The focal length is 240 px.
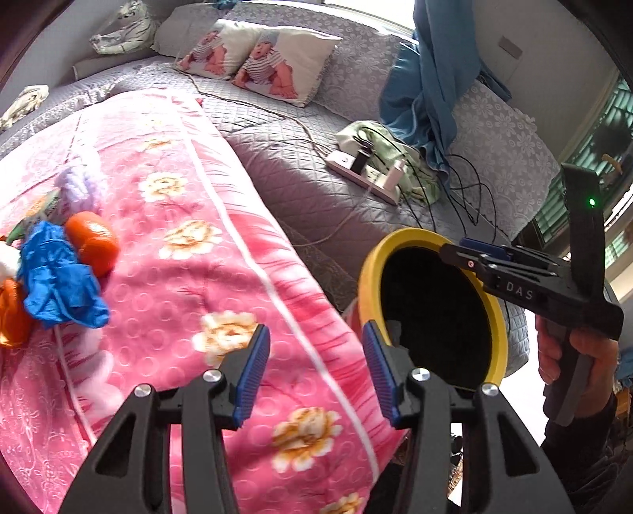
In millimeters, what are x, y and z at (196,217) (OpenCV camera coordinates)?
(-105, -45, 191)

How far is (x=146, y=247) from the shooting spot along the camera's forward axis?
16.0 cm

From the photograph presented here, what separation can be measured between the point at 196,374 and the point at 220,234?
115mm

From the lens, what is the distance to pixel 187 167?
0.730ft

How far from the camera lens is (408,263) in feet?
1.14

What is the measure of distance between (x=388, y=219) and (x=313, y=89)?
2.271 feet

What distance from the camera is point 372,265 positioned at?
0.27 m

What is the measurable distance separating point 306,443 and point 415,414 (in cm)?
9.7

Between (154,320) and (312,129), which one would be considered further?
(312,129)

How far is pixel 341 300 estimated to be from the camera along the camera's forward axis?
0.61 metres

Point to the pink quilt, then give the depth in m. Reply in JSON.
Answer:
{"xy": [222, 253], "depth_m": 0.180}

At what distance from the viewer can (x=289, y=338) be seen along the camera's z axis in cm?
16.5

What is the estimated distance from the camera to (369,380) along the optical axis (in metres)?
0.18

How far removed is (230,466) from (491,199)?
1.07 metres

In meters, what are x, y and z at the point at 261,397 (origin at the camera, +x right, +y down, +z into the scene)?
(-0.035, 0.081, 0.136)

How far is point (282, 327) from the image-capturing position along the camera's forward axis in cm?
16.7

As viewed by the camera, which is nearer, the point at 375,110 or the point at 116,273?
the point at 116,273

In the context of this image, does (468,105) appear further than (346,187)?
Yes

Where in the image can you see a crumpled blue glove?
(59,276)
